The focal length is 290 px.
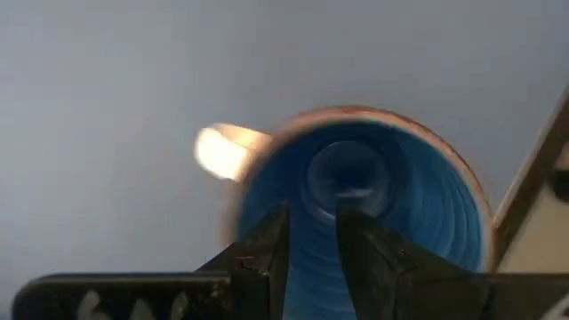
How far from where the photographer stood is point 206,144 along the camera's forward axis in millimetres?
171

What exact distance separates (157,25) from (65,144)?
0.292 ft

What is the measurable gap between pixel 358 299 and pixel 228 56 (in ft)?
0.44

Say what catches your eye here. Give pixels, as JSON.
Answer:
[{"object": "blue glazed mug", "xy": [373, 213]}]

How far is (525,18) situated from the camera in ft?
0.52

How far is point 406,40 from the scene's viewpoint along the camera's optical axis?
0.524 feet

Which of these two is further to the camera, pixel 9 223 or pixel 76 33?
pixel 9 223

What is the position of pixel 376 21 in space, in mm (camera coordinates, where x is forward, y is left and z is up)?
(157, -49, 77)

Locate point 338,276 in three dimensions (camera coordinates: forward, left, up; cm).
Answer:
(17.2, -3.1, -6.8)

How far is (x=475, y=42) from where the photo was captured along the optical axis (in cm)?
16.1

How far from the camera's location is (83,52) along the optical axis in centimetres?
15.7

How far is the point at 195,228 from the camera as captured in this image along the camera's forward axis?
0.18 metres

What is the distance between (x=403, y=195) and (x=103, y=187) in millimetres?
184

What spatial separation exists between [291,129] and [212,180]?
57 mm

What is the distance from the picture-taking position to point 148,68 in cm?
15.9

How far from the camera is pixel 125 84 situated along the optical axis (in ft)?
0.53

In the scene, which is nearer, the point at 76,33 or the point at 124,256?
the point at 76,33
